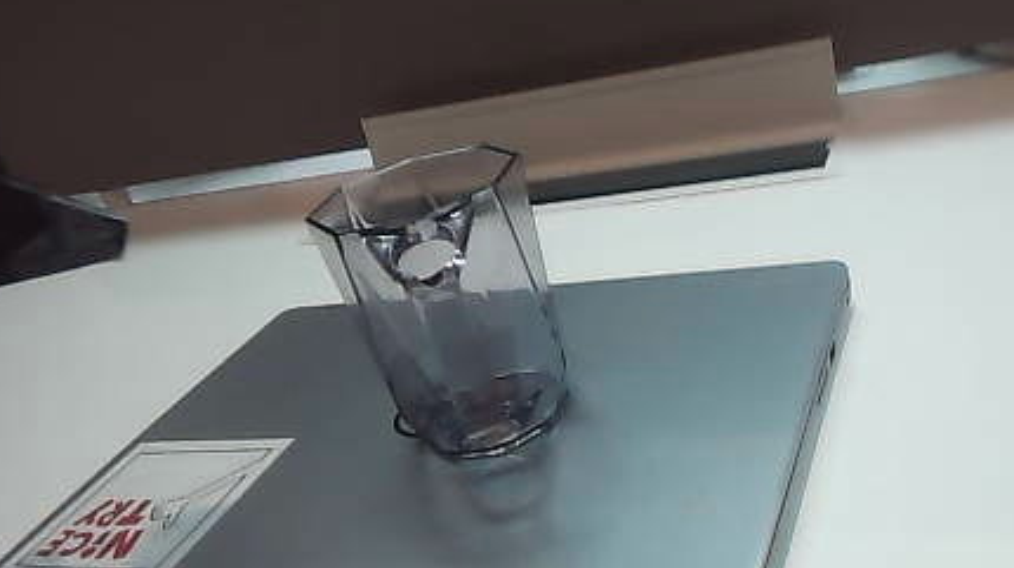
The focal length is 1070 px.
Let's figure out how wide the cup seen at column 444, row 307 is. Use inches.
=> 2.8 inches
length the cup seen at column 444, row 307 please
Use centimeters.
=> 12.5 centimeters
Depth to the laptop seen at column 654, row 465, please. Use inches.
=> 15.2 inches
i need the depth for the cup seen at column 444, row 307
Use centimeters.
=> 38.2 centimeters
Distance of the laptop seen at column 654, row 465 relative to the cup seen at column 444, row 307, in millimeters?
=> 94 millimeters
